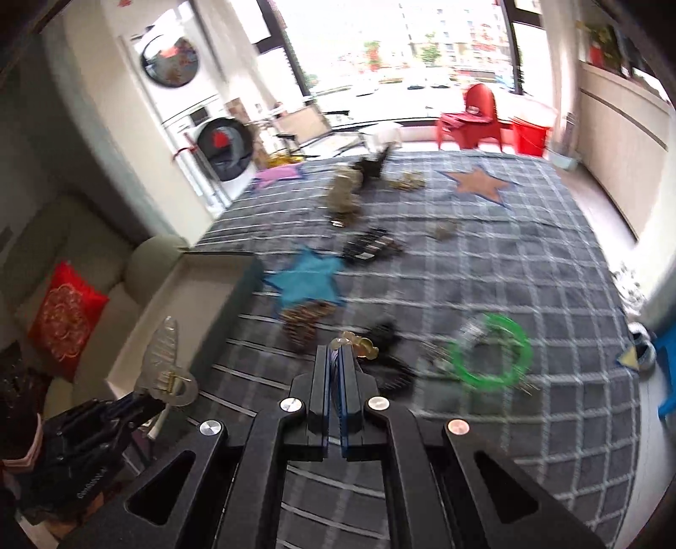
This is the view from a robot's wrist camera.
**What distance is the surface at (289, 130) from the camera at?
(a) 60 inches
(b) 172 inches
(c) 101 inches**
a

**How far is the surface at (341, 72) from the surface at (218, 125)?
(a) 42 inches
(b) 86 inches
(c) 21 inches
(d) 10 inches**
a

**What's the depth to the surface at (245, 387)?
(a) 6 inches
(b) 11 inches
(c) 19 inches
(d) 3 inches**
b

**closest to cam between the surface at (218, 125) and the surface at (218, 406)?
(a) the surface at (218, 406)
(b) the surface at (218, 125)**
a

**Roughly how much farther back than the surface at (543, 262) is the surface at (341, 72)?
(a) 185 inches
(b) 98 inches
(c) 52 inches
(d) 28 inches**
c

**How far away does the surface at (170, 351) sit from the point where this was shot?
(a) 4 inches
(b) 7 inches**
b

